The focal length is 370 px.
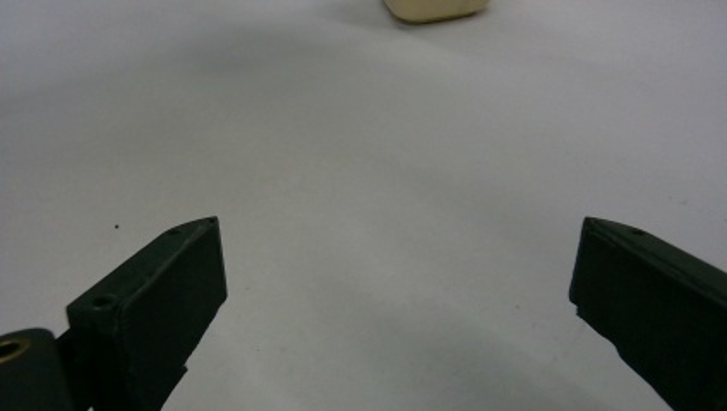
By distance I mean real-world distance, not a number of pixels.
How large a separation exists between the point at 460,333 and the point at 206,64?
257 millimetres

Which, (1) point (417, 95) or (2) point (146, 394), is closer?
(2) point (146, 394)

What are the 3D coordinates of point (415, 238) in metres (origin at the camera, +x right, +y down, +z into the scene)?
(0.023, 0.014, 0.159)

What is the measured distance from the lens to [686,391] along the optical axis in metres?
0.064

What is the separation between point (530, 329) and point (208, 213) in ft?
0.481

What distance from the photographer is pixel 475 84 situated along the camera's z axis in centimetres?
23.0

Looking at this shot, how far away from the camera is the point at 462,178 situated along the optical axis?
17.9 cm

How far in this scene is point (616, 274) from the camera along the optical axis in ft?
0.251

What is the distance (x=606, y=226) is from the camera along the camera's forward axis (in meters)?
0.080

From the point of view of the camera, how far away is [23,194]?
0.198 meters

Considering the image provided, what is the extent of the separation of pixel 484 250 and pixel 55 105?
11.62 inches

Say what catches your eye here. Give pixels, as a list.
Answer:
- cup (438, 7)

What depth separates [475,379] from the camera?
12.1cm

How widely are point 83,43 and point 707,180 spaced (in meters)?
0.443

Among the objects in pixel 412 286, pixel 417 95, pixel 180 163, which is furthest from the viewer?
pixel 417 95

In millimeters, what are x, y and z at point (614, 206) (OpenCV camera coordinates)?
(110, 1, 162)

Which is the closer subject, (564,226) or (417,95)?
(564,226)

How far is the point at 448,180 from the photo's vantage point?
0.179m
